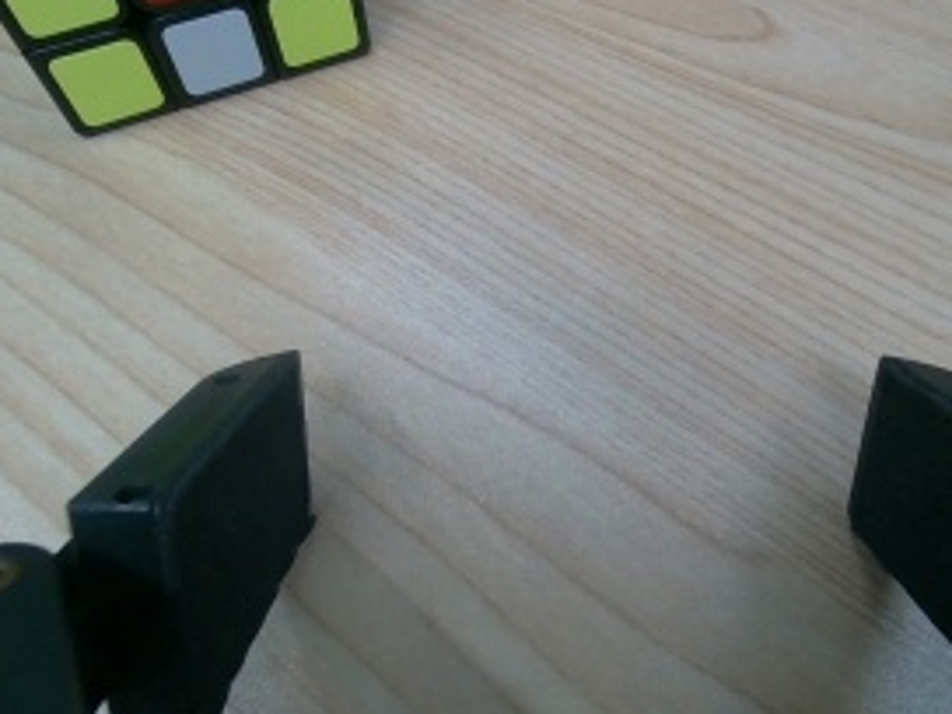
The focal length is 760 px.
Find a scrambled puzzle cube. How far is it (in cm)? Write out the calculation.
Position in the image: (148, 29)
Endpoints: (19, 43), (365, 43)
Apparent span = 365 - 19 = 346 px
Actual span: about 5.6 cm
Depth = focal length * actual span / apparent span = 760 * 5.6 / 346 = 12.3 cm
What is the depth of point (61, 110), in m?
0.13
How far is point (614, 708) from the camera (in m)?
0.09
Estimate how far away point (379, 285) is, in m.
0.12
